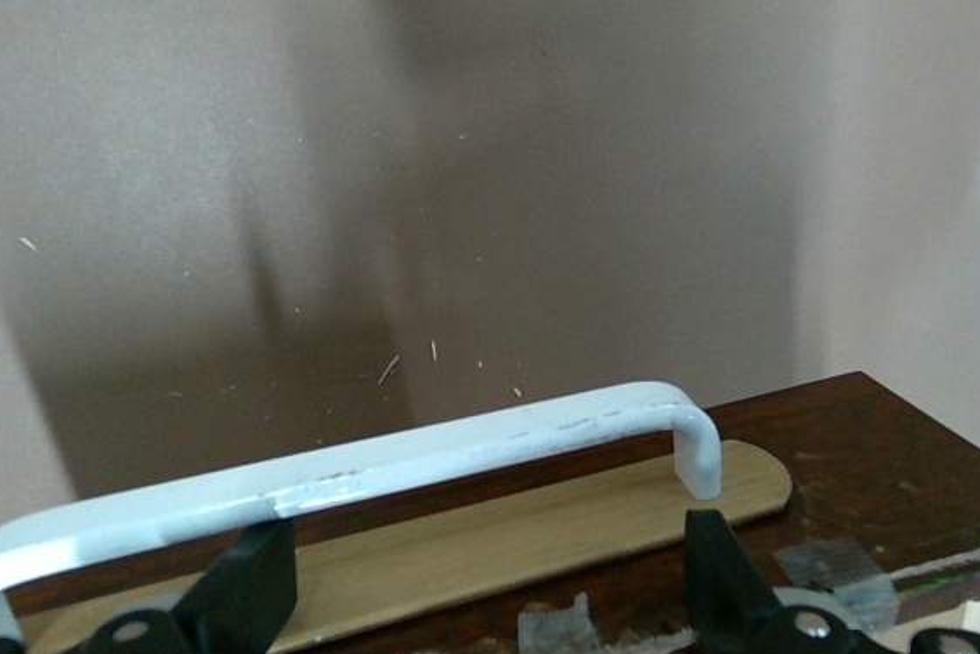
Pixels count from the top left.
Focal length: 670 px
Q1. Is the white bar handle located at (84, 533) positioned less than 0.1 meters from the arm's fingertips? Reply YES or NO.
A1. YES

